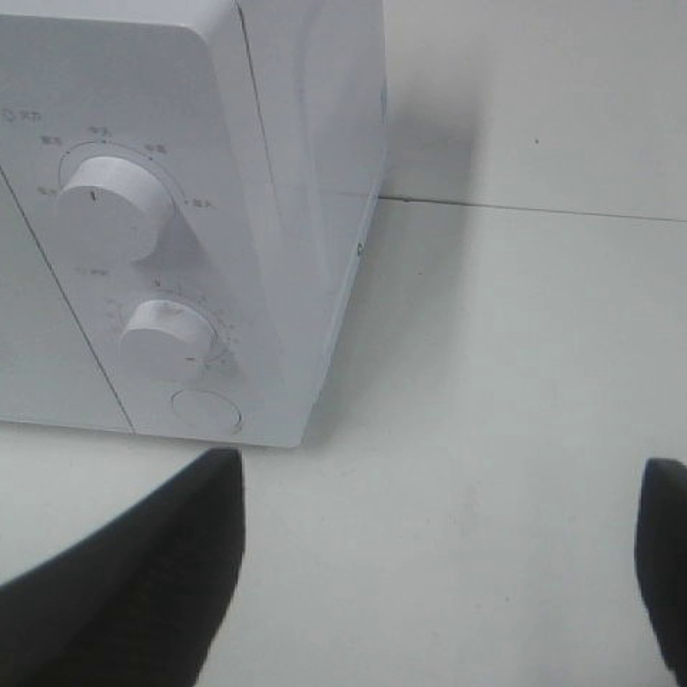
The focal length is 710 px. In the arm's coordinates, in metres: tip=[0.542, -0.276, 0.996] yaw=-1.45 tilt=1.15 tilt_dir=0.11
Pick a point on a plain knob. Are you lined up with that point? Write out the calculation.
Plain knob: pixel (166, 339)
Spot straight below the gripper: below the image
Gap right in the image: about -0.111 m
Gap up in the image: about 0.146 m
Image right, in the arm's axes = (cos(yaw), sin(yaw)) = (cos(-1.45), sin(-1.45)) = (0.121, -0.993)
Image up, in the arm's axes = (-sin(yaw), cos(yaw)) = (0.993, 0.121)
Move = gap right * image right + gap up * image up = -0.111 * (0.121, -0.993) + 0.146 * (0.993, 0.121) = (0.132, 0.128) m
New position = tip + move = (0.542, -0.276) + (0.132, 0.128) = (0.674, -0.148) m
Distance to move = sqrt(0.132^2 + 0.128^2) = 0.184 m
Lined up (within 0.02 m)? 0.184 >= 0.02, so no
